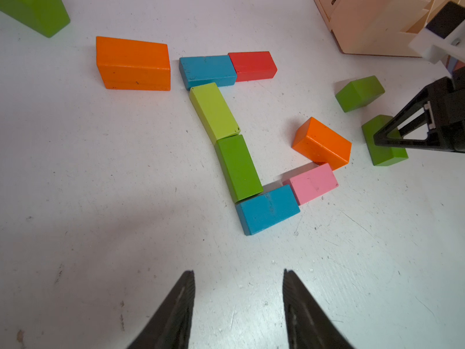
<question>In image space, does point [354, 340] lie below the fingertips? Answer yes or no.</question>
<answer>Yes</answer>
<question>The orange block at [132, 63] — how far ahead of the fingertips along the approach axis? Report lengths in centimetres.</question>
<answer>13.2 centimeters</answer>
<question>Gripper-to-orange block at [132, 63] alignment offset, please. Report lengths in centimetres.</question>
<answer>Left 9.3 centimeters, then up 9.0 centimeters</answer>
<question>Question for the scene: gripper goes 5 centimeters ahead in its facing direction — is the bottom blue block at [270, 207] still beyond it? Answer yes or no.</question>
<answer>Yes</answer>
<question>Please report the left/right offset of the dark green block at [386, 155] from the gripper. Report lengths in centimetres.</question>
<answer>Right 20.1 centimeters</answer>
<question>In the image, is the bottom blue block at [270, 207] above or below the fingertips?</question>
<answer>Above</answer>
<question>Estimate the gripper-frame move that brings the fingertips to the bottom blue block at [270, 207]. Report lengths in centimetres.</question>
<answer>Right 3.2 centimeters, then down 2.6 centimeters, then forward 9.1 centimeters</answer>
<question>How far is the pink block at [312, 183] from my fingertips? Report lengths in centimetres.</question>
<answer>14.8 centimeters</answer>
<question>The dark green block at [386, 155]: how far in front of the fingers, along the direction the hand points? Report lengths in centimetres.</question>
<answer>18.1 centimeters</answer>
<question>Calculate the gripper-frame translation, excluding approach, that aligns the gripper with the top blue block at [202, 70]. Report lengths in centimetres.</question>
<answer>Left 3.8 centimeters, then up 8.4 centimeters</answer>
